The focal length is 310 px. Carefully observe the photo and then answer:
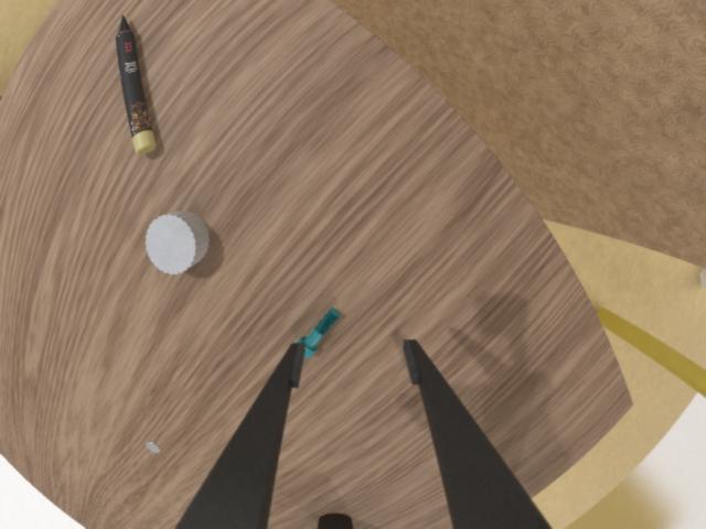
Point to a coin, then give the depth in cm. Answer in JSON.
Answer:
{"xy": [152, 446], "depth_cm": 26.9}

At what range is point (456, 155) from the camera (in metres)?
0.211

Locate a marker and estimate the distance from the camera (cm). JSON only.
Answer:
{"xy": [134, 89], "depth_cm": 16.4}

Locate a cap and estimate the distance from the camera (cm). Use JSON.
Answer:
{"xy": [177, 241], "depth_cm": 18.8}

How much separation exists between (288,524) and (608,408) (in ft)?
1.636

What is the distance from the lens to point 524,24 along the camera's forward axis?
1.110ft

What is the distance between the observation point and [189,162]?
198 mm

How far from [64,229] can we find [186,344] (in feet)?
0.553

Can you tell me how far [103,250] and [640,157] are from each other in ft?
2.456

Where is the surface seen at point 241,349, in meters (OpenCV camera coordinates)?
(-0.094, 0.072, 0.241)

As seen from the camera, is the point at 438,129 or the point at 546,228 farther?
the point at 546,228

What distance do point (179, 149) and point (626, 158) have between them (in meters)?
0.661

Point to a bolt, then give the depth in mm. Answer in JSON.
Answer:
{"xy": [319, 332], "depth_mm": 227}

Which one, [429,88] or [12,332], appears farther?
[12,332]

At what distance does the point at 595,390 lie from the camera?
29.5 cm

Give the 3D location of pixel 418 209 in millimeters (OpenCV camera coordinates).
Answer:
(48, -40, 220)

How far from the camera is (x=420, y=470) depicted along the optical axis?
0.299 meters

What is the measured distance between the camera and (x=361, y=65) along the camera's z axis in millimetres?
189

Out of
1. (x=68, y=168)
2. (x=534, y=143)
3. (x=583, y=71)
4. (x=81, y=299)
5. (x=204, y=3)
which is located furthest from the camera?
(x=534, y=143)

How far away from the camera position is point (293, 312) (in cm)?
23.5

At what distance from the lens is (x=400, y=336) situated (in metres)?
0.246
